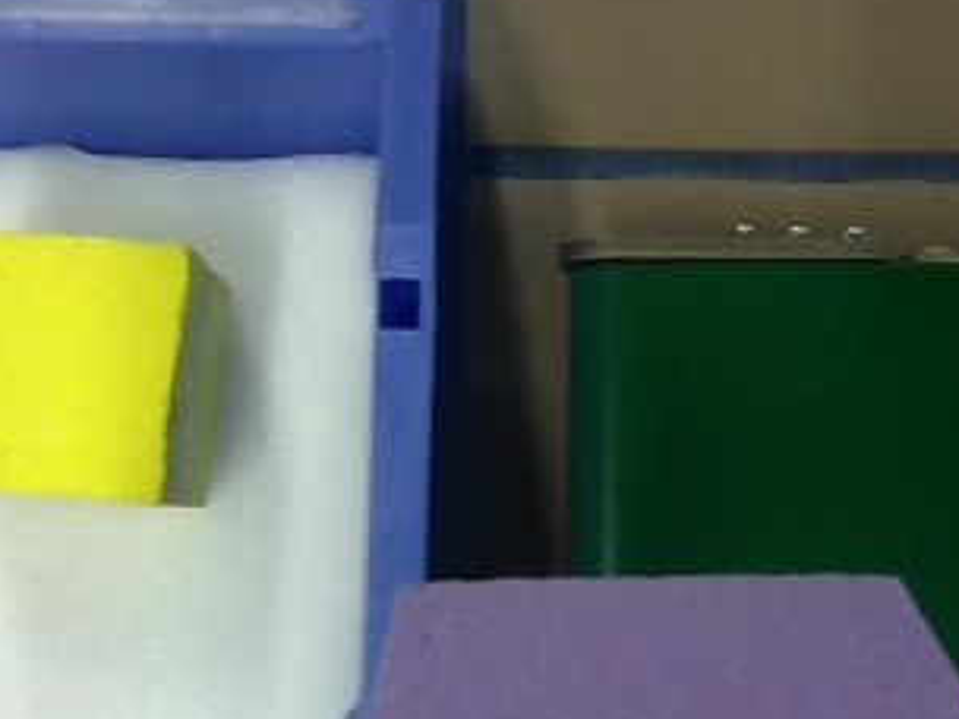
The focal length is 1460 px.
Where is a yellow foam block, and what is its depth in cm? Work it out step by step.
Pixel: (52, 339)
Opposite edges: (49, 494), (71, 234)
Apparent size = √((71 - 49)² + (494 - 234)²) = 261 px
True size ≈ 5.9 cm
Depth = focal length · true size / apparent size = 1460 · 5.9 / 261 = 33.0 cm
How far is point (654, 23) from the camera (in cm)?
42.7
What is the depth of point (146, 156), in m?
0.395
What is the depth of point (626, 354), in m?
0.355
